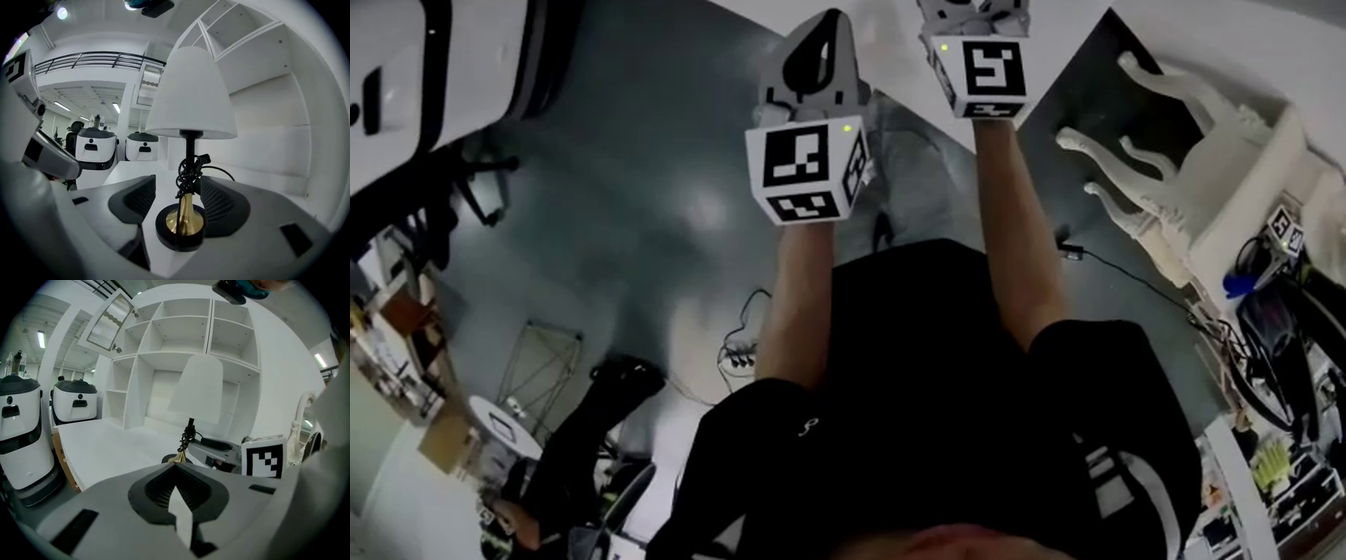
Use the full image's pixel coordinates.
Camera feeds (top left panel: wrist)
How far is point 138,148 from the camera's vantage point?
3.647ft

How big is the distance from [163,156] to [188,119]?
2.716 feet

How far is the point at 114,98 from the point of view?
275.5cm

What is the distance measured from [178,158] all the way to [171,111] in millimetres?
559

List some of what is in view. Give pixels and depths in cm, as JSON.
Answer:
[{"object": "white tabletop", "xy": [123, 175], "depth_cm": 39.1}]

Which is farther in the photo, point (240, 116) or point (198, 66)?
point (240, 116)

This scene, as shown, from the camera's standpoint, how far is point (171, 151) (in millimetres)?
600

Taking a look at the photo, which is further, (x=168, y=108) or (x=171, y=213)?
(x=171, y=213)

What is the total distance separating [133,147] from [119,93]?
2685 mm

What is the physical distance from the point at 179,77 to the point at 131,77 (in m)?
2.533

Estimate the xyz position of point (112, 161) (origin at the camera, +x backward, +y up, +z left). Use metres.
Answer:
(-0.950, -0.332, 0.874)

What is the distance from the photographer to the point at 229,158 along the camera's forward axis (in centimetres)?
42.7

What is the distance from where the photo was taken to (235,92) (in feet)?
1.286

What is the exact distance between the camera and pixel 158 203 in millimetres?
227

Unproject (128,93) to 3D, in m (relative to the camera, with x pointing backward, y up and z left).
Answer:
(-1.743, 1.114, 1.170)

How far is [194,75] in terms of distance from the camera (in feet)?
0.308

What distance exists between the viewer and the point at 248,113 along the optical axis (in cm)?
33.0

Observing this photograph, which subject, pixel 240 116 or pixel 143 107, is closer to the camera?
pixel 240 116
